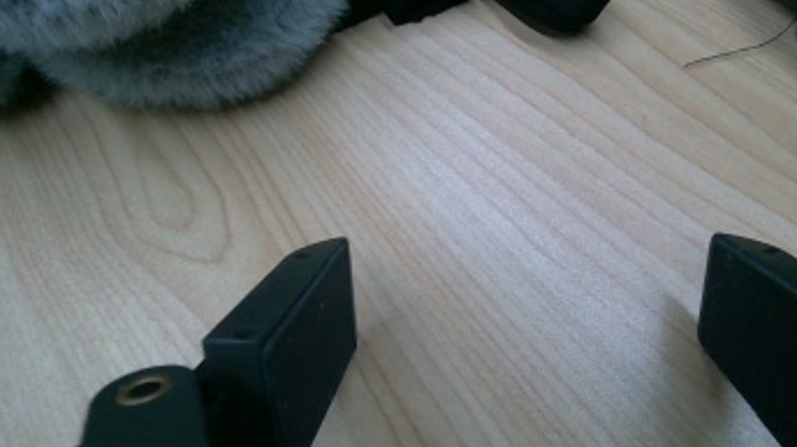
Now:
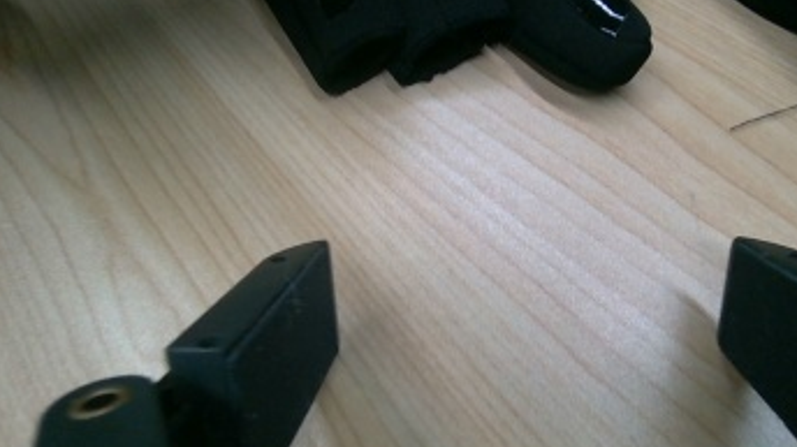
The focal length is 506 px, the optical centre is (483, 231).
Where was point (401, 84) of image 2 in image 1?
[395, 23]
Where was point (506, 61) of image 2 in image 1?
[487, 6]
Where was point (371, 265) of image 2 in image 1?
[358, 162]
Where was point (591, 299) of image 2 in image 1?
[546, 194]
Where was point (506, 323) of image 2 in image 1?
[470, 209]
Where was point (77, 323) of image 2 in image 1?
[107, 197]
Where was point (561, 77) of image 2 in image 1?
[536, 19]
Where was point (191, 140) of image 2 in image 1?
hidden
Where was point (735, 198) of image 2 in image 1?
[682, 120]
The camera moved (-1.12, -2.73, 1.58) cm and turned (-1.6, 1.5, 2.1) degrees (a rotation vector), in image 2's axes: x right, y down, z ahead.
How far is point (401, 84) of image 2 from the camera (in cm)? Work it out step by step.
Match in image 1: (395, 23)
Lens distortion: small
Corrected for the turn = (395, 23) rotated by (1.6, -1.5, -2.1) degrees = (372, 9)
Parallax in y = 9 − 84 = -75 px
Pixels from centre = 9 − 231 = -222 px
Depth = (focal length × move down − pixels from centre × move ahead) ÷ parallax = (506 × (-2.73) − (-222) × 1.58) ÷ (-75) = (-1381.38 − (-350.76)) ÷ (-75) = -1030.62 ÷ (-75) = 13.7 cm
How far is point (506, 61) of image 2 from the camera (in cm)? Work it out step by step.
Match in image 1: (487, 6)
Lens distortion: small
Corrected for the turn = (487, 6) rotated by (1.6, -1.5, -2.1) degrees = (465, -11)
Parallax in y = -11 − 61 = -72 px
Pixels from centre = -11 − 231 = -242 px
Depth = (focal length × move down − pixels from centre × move ahead) ÷ parallax = (506 × (-2.73) − (-242) × 1.58) ÷ (-72) = (-1381.38 − (-382.36)) ÷ (-72) = -999.02 ÷ (-72) = 13.9 cm
